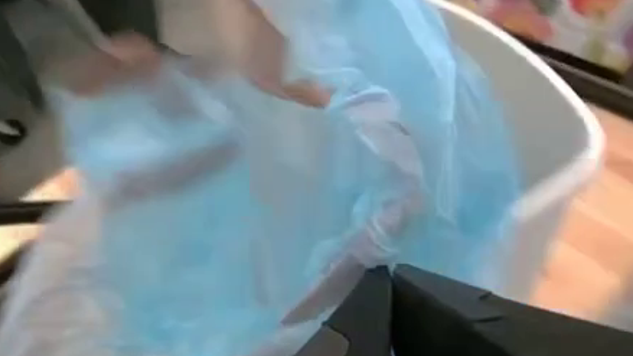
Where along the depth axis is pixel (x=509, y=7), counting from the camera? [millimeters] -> 1563
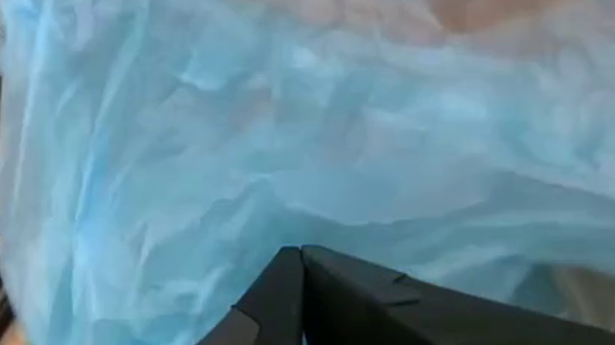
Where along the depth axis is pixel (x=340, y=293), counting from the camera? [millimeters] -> 83
